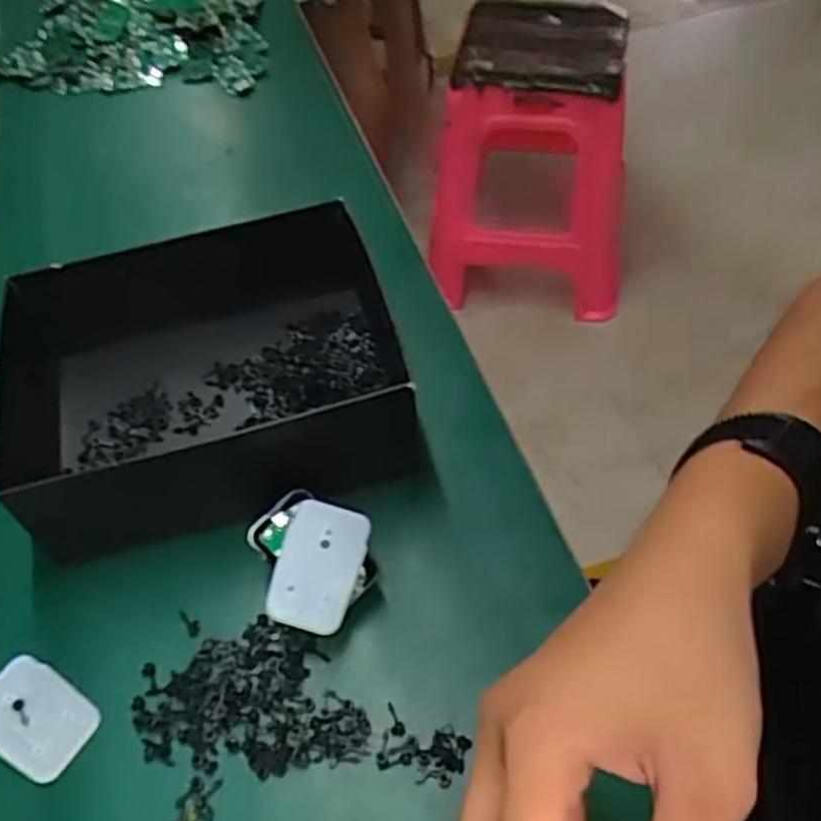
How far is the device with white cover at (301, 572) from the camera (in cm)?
44.3
